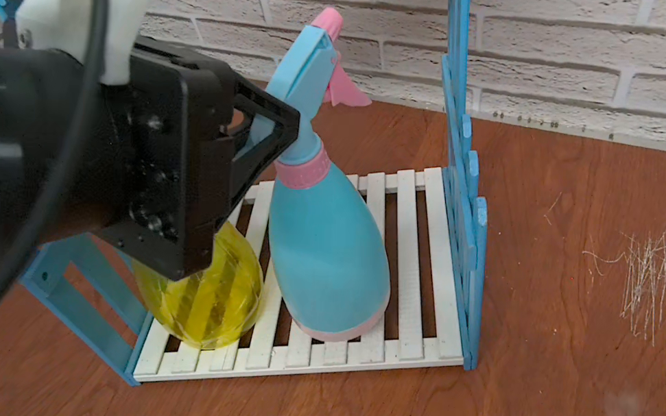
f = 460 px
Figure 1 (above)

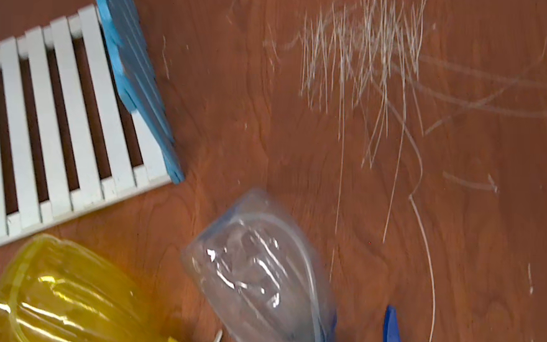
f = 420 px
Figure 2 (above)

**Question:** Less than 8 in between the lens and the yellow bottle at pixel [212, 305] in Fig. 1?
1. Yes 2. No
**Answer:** 2

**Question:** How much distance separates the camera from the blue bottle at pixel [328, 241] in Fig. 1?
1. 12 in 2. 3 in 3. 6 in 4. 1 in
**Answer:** 1

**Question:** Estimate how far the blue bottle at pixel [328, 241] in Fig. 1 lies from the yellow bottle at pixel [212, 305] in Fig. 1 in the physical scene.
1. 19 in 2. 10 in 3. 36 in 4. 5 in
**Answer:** 4

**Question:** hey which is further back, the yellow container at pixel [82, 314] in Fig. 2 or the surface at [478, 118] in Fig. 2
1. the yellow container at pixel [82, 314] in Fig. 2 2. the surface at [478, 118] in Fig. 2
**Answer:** 2

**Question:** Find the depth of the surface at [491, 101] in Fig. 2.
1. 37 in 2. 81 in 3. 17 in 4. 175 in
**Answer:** 3

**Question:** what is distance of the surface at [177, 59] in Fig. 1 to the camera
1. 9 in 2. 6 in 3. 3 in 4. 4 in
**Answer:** 2

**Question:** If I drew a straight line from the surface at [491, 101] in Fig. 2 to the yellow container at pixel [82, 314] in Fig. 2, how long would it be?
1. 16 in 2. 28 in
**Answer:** 1

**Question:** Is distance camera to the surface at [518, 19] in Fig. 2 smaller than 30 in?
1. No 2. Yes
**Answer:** 2

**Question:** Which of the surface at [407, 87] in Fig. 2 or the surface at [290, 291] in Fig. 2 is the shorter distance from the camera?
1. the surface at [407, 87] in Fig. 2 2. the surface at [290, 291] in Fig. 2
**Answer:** 2

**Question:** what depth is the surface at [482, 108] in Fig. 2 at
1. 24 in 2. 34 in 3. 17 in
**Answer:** 3

